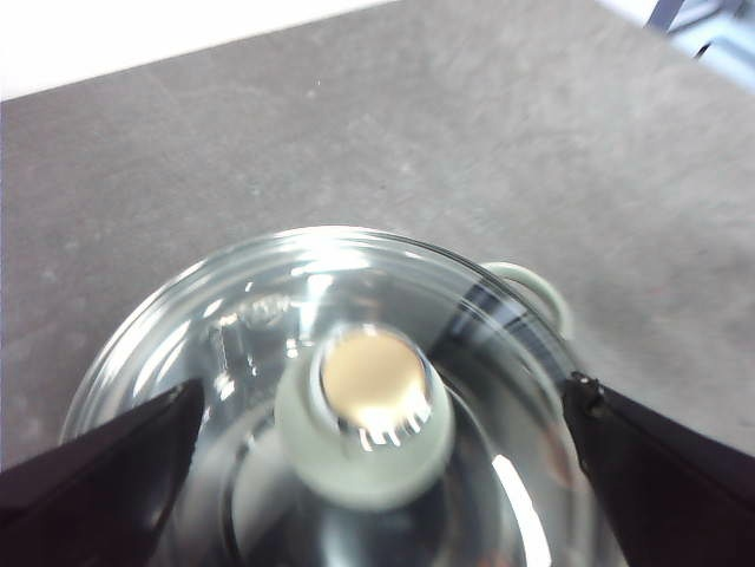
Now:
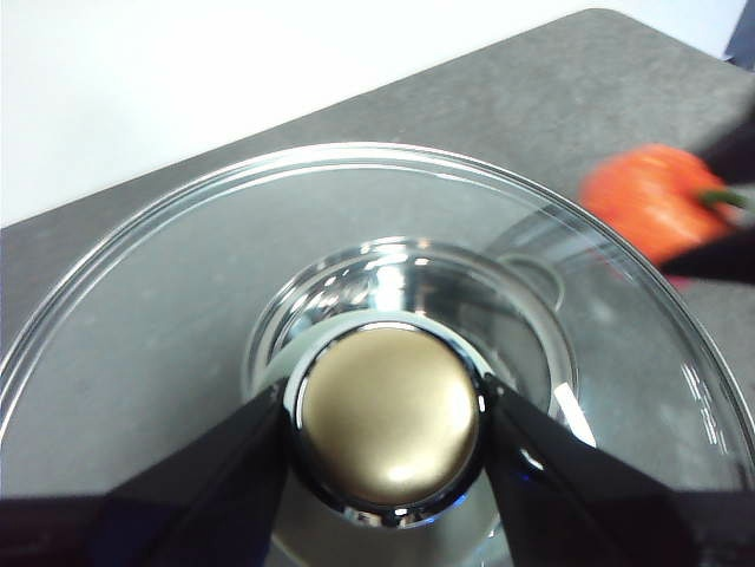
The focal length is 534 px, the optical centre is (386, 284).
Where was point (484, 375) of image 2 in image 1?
moved
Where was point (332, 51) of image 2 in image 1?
out of view
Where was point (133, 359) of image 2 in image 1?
out of view
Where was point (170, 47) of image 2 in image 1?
out of view
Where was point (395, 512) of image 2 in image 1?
moved
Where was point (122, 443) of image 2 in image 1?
out of view
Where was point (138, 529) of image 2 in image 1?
on the gripper
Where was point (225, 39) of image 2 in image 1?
out of view
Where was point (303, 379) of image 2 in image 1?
moved
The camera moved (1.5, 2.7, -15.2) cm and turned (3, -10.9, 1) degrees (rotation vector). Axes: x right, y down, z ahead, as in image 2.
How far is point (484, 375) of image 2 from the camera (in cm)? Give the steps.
Match in image 1: it moved, so can't triangulate
Depth ≈ 12.2 cm
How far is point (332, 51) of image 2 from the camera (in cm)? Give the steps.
Match in image 1: out of view, so can't triangulate
Depth ≈ 75.8 cm
